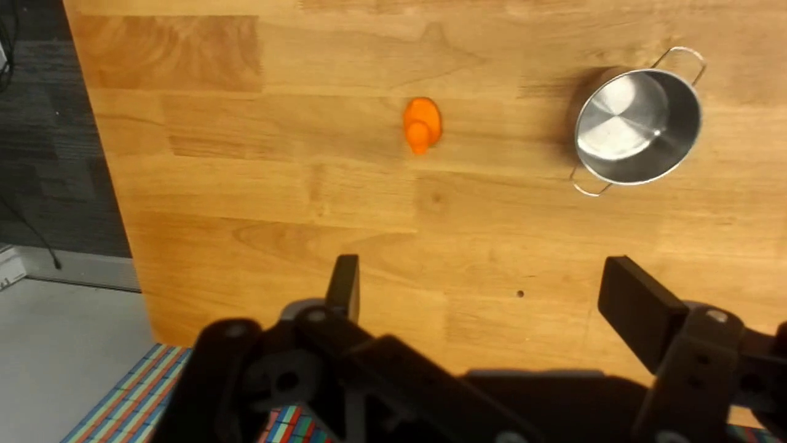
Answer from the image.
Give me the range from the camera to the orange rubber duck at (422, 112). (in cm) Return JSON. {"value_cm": 44.1}
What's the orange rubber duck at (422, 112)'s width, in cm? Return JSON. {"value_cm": 3.7}
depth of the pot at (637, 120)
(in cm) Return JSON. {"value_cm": 42.3}
